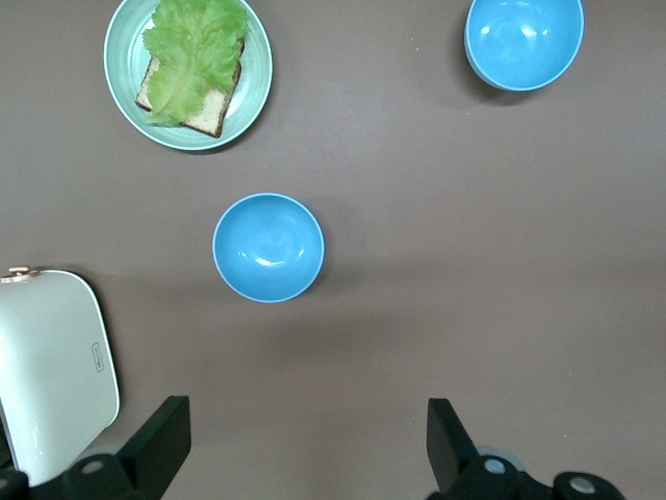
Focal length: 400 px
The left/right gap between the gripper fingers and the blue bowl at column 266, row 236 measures 80 millimetres to the left.
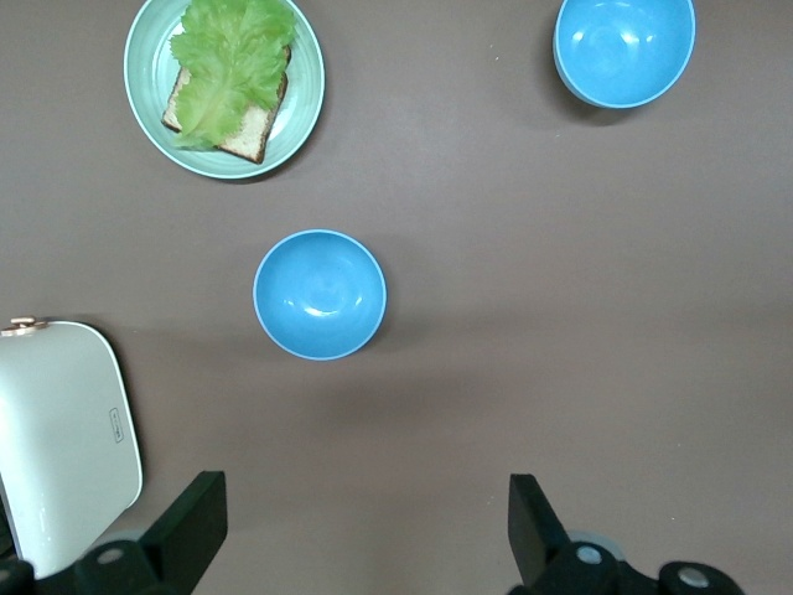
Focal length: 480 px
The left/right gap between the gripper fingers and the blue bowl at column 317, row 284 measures 80 millimetres to the left.
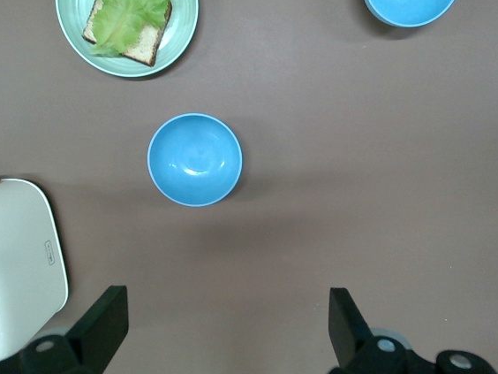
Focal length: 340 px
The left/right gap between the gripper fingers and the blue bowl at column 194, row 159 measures 78 millimetres to the left.
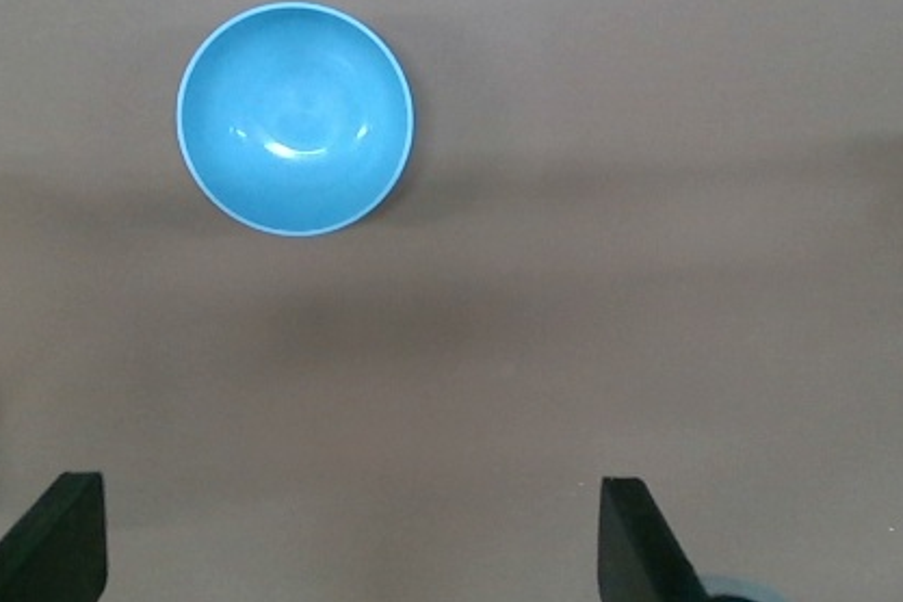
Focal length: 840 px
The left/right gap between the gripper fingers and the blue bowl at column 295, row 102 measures 60 millimetres to the left.
